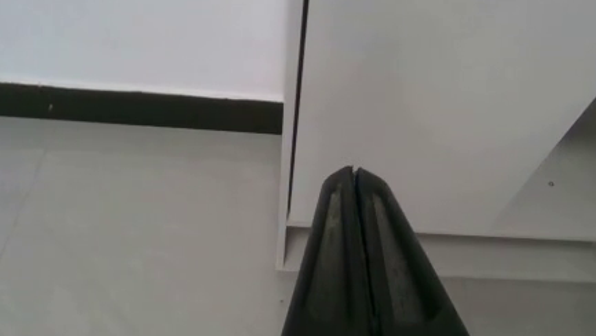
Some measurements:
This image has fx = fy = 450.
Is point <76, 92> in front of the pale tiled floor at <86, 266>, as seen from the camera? Nope.
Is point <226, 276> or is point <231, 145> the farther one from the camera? Point <231, 145>.
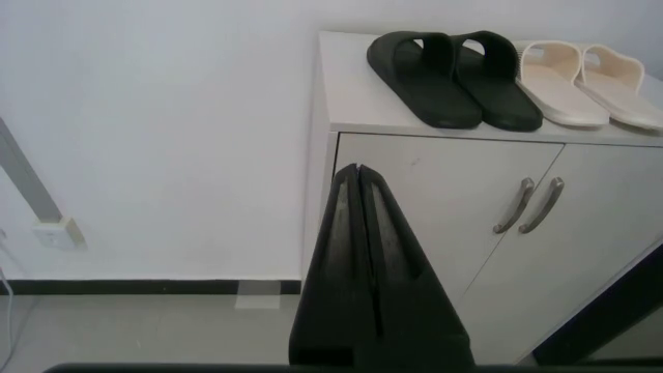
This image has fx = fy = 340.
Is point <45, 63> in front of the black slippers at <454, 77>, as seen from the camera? Nope.
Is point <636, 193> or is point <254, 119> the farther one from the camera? Point <254, 119>.
